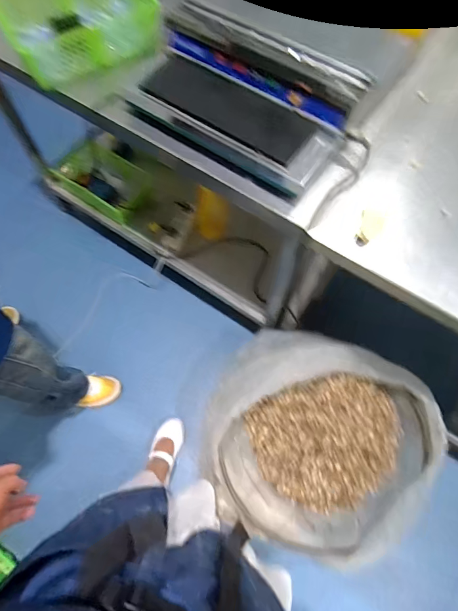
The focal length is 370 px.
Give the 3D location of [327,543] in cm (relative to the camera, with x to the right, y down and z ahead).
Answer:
(27.7, 66.8, 103.0)

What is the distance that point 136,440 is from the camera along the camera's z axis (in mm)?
1238

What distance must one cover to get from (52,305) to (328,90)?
4.210ft

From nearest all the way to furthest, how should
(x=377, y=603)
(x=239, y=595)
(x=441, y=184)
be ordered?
(x=239, y=595) < (x=441, y=184) < (x=377, y=603)

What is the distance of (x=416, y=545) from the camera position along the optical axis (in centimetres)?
110.1

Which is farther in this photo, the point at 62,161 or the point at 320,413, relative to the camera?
the point at 62,161

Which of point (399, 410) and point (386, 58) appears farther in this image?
point (399, 410)

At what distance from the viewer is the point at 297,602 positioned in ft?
3.262

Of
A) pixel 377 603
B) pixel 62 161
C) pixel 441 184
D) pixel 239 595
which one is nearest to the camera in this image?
pixel 239 595

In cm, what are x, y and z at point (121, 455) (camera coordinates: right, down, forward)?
(-36.1, 50.5, 122.0)

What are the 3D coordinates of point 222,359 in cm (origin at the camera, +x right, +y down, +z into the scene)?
(-2.2, 19.0, 127.9)

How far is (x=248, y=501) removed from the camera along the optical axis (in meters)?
1.078

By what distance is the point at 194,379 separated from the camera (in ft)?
4.233

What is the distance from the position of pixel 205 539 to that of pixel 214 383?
0.731 metres

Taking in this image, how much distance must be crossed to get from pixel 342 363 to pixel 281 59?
75.7 centimetres

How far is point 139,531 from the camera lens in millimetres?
424

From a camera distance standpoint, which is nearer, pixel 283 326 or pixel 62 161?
pixel 283 326

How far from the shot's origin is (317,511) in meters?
1.056

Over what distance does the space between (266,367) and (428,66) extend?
0.848 meters

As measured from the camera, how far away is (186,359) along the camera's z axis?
1.326 meters

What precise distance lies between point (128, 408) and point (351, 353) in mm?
770

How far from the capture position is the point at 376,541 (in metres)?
0.987

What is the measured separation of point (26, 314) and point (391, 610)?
1.615m
